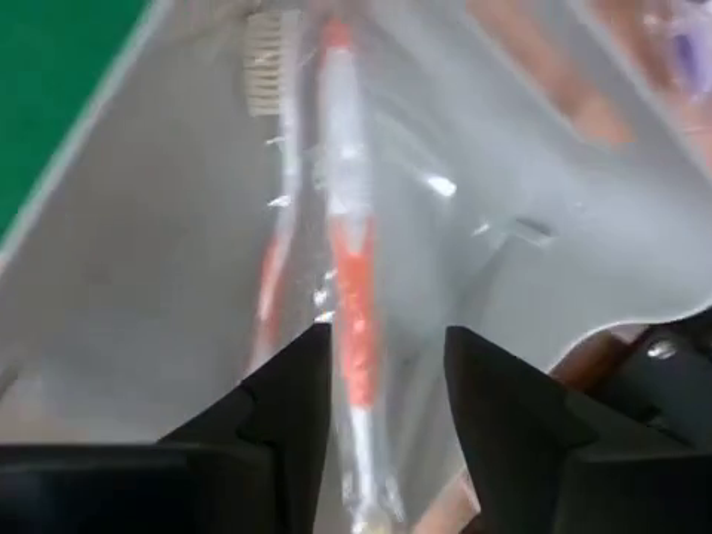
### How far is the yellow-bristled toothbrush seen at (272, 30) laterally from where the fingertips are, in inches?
Left 1.4 in.

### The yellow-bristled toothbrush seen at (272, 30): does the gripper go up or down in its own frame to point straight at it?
Up.

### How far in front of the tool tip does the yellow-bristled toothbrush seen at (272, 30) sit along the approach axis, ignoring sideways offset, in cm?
6.3 cm.

